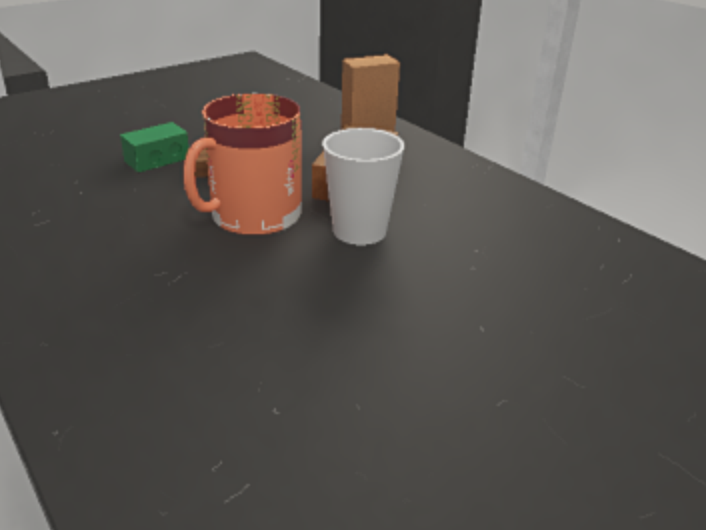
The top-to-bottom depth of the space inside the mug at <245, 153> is 11 centimeters.
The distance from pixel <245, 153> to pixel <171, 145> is 21 centimeters.
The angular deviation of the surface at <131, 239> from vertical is 90°.
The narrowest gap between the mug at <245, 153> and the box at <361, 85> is 16 centimeters.
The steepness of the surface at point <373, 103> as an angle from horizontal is 90°.
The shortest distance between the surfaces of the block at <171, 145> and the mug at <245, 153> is 11 centimeters.
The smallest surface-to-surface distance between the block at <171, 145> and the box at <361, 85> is 20 centimeters.
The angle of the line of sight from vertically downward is 57°.
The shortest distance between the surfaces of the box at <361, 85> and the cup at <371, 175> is 18 centimeters.
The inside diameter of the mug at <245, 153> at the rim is 9 centimeters.
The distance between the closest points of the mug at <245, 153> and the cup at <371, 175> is 3 centimeters.
